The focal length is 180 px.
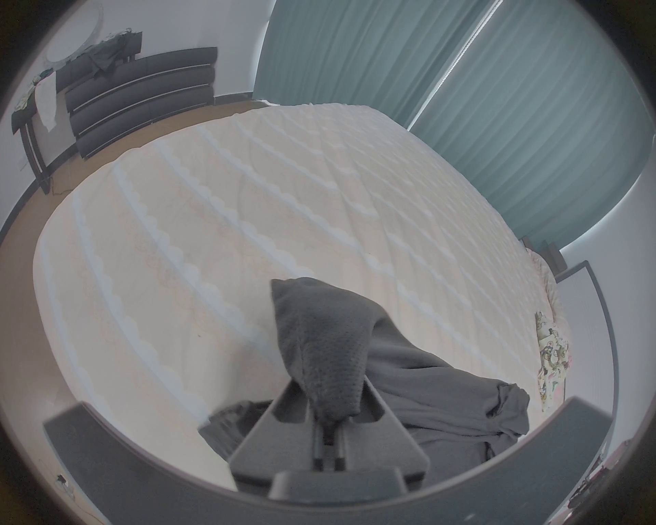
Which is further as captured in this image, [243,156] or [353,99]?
[353,99]

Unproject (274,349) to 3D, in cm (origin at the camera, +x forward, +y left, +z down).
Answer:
(14.0, 4.6, 7.5)

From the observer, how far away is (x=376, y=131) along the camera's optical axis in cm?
56.4

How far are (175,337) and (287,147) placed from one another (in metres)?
0.339

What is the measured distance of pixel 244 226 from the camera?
0.187 meters

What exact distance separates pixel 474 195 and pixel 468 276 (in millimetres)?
738

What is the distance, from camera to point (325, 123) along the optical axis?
418 millimetres

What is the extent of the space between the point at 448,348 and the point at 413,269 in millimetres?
129

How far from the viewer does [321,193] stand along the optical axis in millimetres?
259

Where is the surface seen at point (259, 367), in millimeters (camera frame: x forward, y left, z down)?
(129, 56, 87)

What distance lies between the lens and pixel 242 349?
13.0 cm

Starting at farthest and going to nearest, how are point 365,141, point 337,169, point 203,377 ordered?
1. point 365,141
2. point 337,169
3. point 203,377

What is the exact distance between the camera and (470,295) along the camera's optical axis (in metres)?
0.286

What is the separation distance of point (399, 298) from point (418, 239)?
13.8 centimetres

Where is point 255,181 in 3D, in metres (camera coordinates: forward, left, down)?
(0.227, 0.102, -0.115)

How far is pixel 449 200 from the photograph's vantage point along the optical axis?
0.478 metres

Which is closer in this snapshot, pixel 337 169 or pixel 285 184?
pixel 285 184

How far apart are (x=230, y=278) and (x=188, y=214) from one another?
97mm

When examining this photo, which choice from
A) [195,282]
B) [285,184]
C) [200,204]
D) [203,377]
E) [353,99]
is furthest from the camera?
[353,99]

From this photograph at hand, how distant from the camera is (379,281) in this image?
8.47 inches

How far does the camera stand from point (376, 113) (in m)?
0.786

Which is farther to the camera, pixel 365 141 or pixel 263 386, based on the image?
pixel 365 141

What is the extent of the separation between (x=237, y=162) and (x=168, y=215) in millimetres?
134
